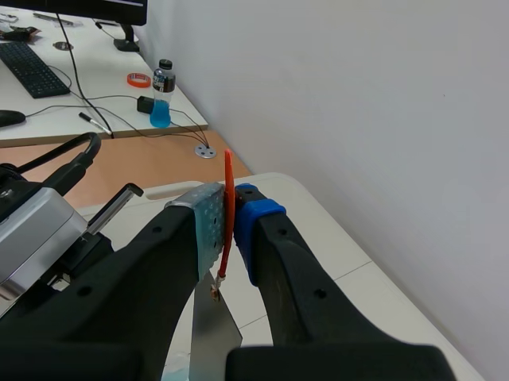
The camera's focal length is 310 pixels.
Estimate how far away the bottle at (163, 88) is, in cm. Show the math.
True span ≈ 22.8 cm
Edges: (161, 127), (165, 59)
Apparent span = √((165 − 161)² + (127 − 59)²) = 68 px
Depth = focal length × true span / apparent span = 310 × 22.8 / 68 = 103.9 cm
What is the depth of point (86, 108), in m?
1.029
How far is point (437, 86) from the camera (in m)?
0.534
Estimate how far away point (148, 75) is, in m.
1.327
